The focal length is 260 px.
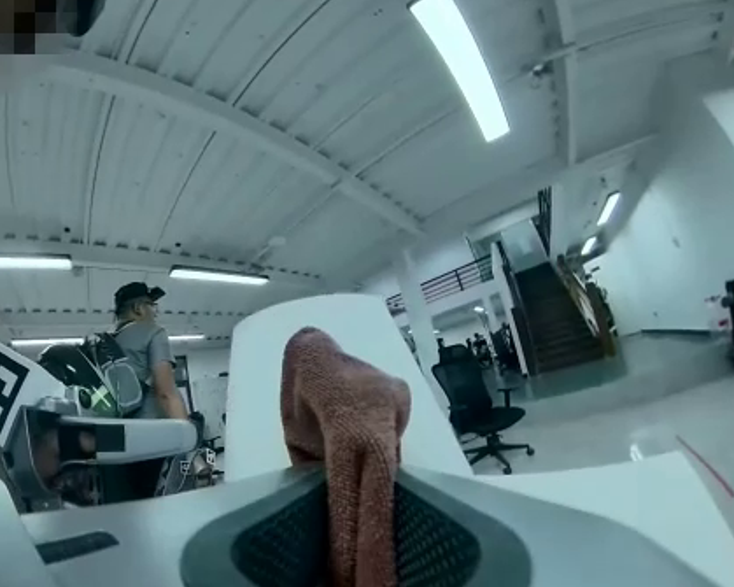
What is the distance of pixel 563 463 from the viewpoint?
1494mm

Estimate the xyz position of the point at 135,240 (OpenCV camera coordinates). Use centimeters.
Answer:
(-241.0, -63.7, 227.0)

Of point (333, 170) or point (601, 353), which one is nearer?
point (333, 170)

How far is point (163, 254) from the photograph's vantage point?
2617 mm

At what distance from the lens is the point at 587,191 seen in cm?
334.1

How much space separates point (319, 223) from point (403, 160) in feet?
3.979

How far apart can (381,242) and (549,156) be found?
2.447 metres

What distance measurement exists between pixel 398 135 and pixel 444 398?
2883mm

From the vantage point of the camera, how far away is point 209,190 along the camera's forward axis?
83.91 inches

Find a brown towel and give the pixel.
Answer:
[323,367]

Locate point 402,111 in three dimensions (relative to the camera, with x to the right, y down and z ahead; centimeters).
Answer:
(27.6, -144.5, 193.2)

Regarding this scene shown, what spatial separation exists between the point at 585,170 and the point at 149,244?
4.973 m

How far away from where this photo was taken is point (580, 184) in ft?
10.362

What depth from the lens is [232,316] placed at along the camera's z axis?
16.413ft

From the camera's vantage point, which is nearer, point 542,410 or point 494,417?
point 494,417

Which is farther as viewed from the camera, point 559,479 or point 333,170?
point 333,170

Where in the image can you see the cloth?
(347, 487)

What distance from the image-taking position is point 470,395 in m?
2.248

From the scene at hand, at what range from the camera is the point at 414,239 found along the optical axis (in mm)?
3636
